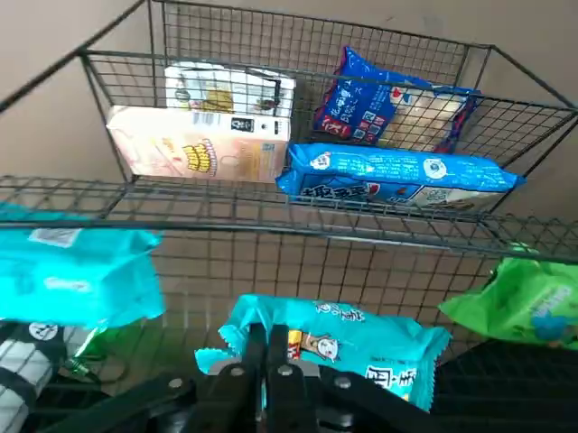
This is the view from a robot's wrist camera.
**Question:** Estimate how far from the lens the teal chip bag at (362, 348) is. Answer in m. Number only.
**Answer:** 0.147

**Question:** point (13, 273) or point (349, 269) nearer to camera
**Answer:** point (13, 273)

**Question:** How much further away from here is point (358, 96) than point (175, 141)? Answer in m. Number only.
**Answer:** 0.121

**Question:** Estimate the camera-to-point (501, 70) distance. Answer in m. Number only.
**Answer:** 0.472

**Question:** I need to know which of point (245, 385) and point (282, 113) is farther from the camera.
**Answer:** point (282, 113)

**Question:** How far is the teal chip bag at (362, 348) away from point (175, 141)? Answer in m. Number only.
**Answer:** 0.241

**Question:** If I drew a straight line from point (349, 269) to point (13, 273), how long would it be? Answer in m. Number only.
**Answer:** 0.530

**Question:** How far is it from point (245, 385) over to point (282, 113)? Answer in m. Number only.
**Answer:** 0.384

